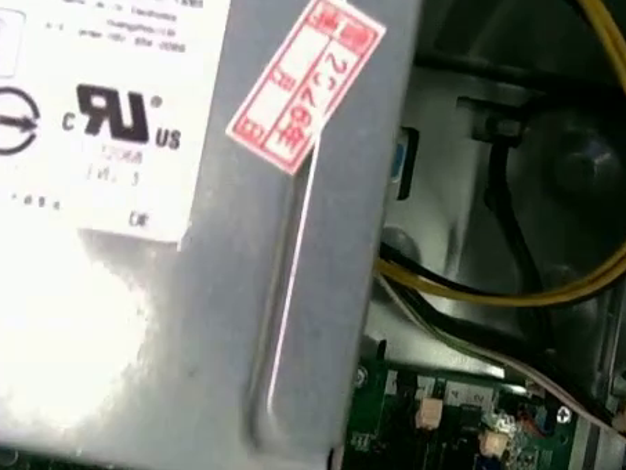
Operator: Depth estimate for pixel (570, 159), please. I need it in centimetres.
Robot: About 20.1 cm
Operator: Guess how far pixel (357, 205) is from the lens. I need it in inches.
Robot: About 1.8 in
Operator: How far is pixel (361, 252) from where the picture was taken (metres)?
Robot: About 0.046 m
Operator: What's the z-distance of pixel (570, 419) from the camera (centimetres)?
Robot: About 18.2 cm
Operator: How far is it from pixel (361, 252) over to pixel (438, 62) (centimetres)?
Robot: About 17.3 cm
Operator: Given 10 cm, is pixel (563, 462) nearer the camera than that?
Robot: No
